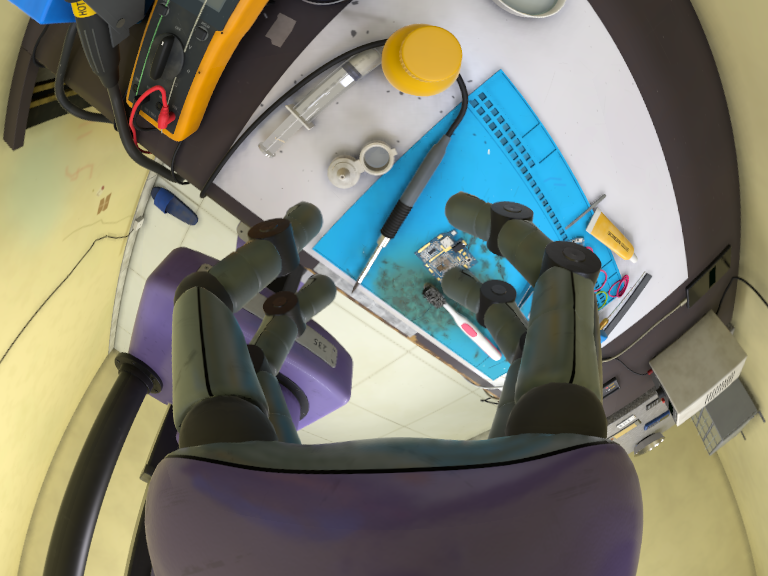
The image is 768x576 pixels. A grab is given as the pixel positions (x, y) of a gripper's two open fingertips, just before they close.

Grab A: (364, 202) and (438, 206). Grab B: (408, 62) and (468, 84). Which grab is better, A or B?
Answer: A

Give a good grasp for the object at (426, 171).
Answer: [[389, 188], [425, 203]]

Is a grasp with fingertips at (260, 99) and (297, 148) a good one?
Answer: Yes

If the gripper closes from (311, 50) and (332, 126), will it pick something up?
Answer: Yes

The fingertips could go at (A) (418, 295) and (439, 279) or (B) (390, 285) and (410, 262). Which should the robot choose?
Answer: A

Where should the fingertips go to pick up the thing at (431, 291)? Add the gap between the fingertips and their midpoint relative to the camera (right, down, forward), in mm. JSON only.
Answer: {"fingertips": [[420, 301], [445, 282]], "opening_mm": 38, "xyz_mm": [57, 5, 355]}

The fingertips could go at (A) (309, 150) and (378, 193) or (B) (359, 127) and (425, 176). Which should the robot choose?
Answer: A

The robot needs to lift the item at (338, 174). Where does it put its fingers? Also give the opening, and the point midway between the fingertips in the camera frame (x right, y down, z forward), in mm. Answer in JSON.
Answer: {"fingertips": [[321, 184], [403, 140]], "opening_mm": 87, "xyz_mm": [-21, -114, 263]}

